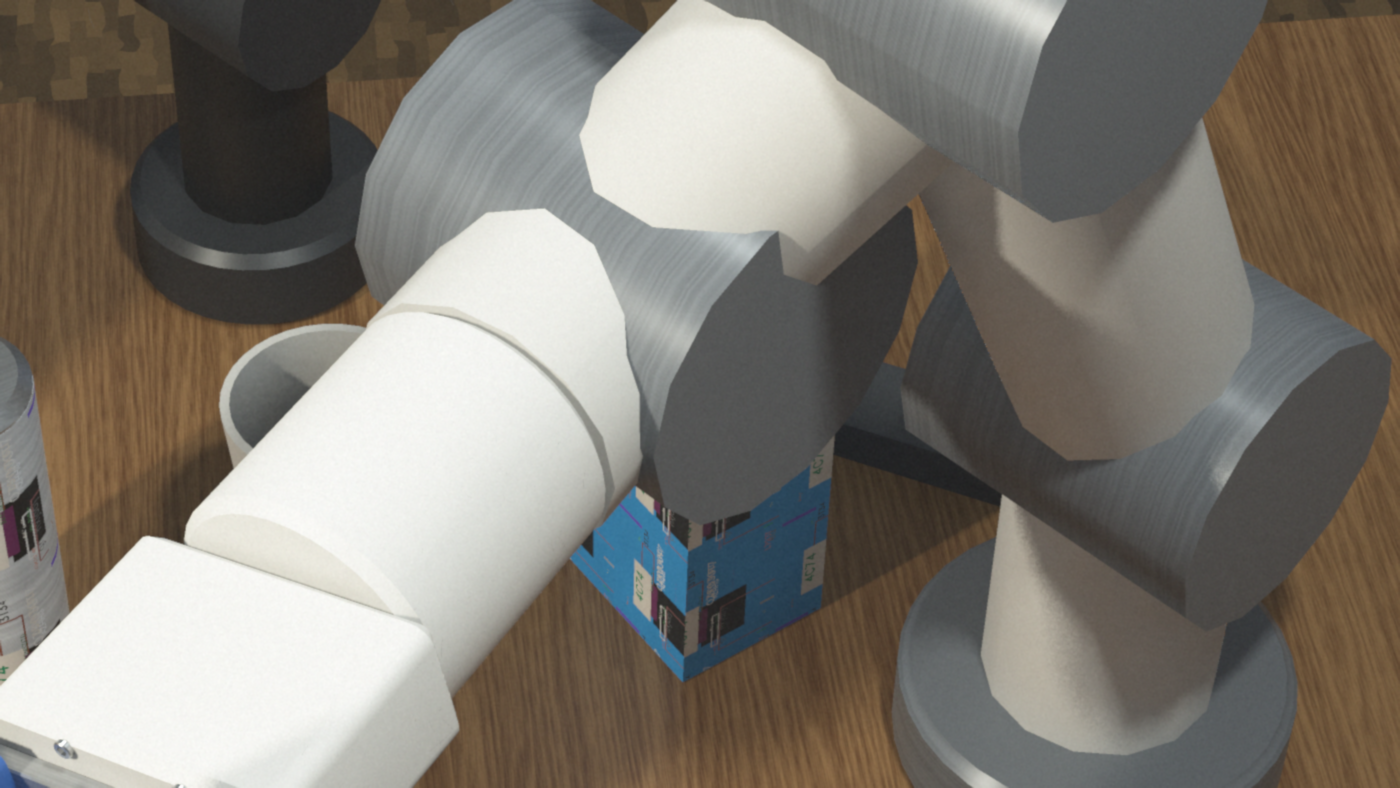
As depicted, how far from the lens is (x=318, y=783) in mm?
746

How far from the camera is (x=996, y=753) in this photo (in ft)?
3.55

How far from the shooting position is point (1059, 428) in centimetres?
96.6

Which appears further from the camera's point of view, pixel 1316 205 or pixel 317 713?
pixel 1316 205

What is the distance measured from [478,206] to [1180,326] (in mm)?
194

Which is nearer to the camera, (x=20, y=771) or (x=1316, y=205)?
(x=20, y=771)

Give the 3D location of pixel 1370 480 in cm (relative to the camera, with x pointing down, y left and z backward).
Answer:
(3.0, -23.5, -121.8)

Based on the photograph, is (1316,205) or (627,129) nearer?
(627,129)

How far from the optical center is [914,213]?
1.31 m

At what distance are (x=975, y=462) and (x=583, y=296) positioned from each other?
222 millimetres

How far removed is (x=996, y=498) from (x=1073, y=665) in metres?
0.15

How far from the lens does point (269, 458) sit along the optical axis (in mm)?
797

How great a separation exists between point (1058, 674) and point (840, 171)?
0.984 ft

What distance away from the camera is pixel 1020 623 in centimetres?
106.4

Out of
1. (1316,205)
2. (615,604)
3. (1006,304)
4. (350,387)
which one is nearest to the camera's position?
(350,387)

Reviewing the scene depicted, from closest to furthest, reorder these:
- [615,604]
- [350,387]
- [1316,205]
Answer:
[350,387] → [615,604] → [1316,205]

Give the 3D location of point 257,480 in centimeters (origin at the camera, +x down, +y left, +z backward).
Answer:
(2.0, 10.1, -79.0)

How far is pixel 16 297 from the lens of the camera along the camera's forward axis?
1.26 m

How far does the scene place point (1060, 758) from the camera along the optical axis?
1.08 metres

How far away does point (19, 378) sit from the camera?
1.05 m

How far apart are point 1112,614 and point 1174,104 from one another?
27.1 cm

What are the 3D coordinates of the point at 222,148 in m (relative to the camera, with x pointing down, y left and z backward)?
(-0.086, 0.167, -1.217)

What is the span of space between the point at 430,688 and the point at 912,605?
14.87 inches
